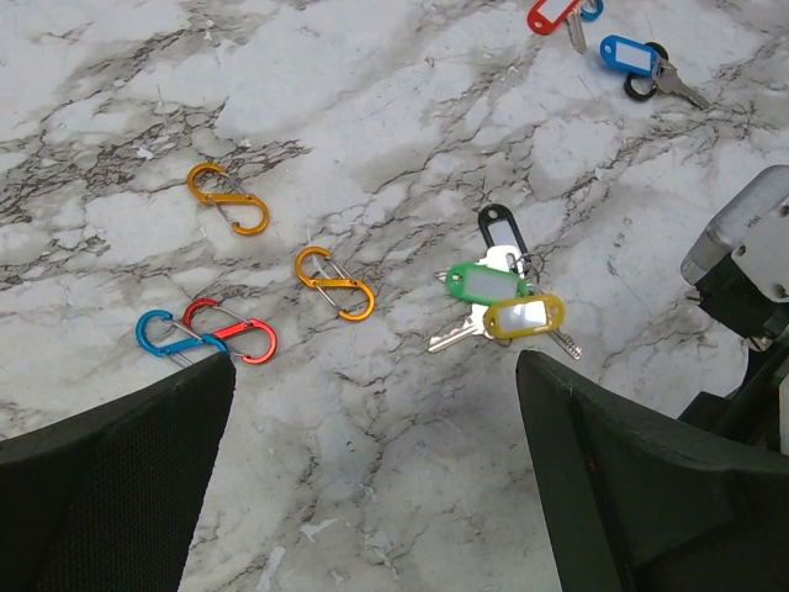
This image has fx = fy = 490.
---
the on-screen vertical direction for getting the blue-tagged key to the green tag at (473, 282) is down
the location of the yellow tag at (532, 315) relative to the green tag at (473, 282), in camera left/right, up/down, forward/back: 35mm to the right, 19mm down and 1mm forward
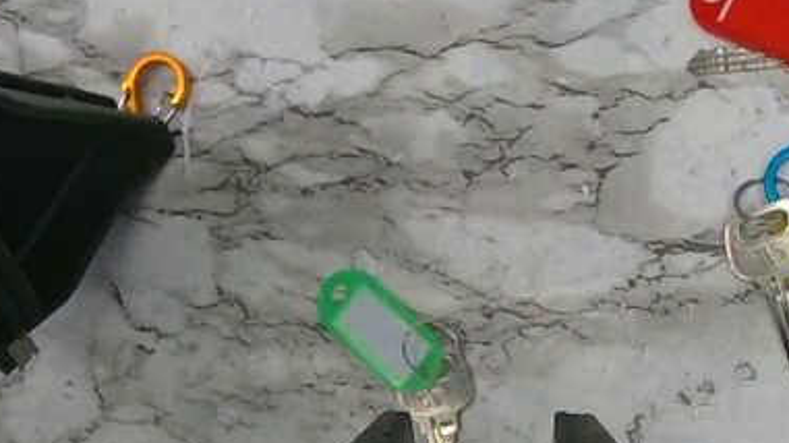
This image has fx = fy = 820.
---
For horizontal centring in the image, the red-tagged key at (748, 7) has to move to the left.
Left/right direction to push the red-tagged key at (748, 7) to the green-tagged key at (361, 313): left.
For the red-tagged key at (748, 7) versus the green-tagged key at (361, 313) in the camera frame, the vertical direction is up.
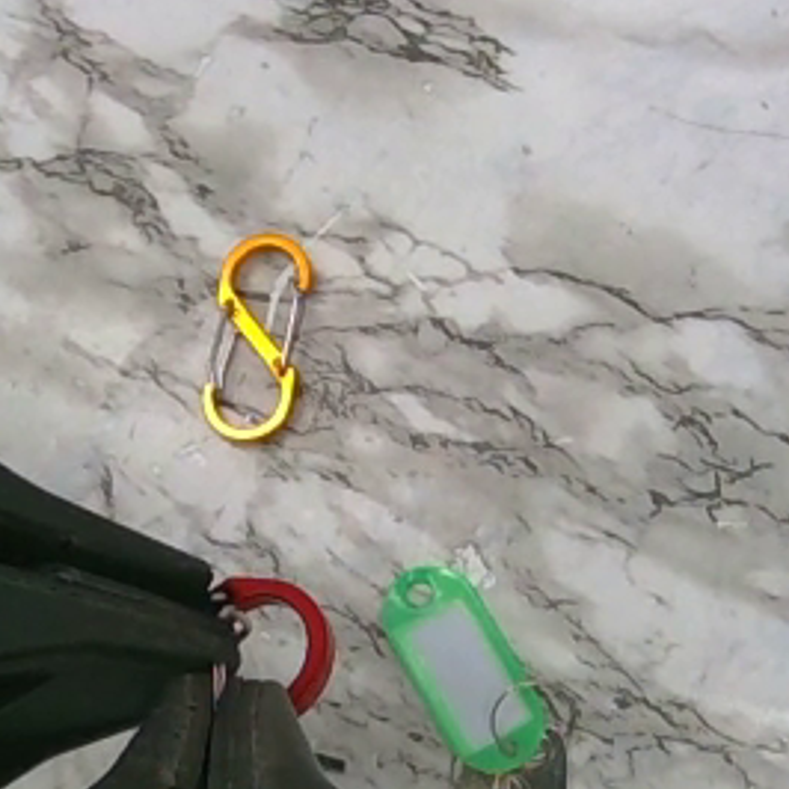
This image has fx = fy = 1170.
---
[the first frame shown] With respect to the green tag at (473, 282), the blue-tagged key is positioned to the right in the frame.
